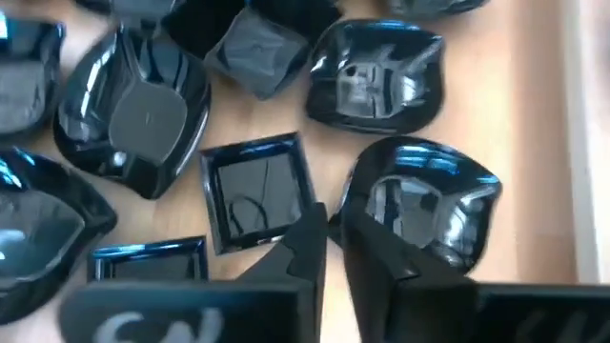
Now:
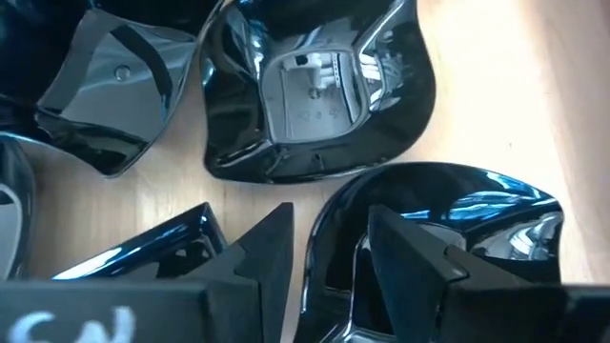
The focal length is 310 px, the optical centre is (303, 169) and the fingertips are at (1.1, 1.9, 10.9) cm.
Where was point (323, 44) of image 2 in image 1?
[381, 62]
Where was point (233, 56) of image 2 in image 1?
[331, 57]
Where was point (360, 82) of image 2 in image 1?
[399, 89]
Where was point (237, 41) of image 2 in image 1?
[338, 50]
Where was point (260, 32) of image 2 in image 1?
[349, 47]
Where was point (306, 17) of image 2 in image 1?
[375, 43]
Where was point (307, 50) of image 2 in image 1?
[370, 63]
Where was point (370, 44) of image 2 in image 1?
[411, 70]
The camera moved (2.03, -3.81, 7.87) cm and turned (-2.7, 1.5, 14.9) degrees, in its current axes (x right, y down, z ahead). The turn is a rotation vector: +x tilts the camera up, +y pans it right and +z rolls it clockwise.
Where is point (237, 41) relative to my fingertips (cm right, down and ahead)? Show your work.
In image 1: (338, 50)
Lens distortion: small
With the camera's turn undone = (338, 50) rotated by (2.7, -1.5, -14.9) degrees = (296, 29)
Shift in x = 296 - 237 = 59 px
Pixels from centre = 296 - 303 = -7 px
Depth = (focal length × move right - pixels from centre × move ahead) / shift = (310 × 2.03 - (-7) × 7.87) / 59 = (629.3 - (-55.09)) / 59 = 684.39 / 59 = 11.6 cm
Right of the camera = (x - centre x) × depth / focal length = (237 - 303) × 11.6 / 310 = -2.5 cm
Down from the camera = (y - centre y) × depth / focal length = (41 - 169) × 11.6 / 310 = -4.8 cm
Offset = (right, down, depth) - fingertips = (-2.5, -4.8, 11.6) - (1.1, 1.9, 10.9) = (-3.6, -6.7, 0.7) cm
Would the fingertips close on that exact spot? no
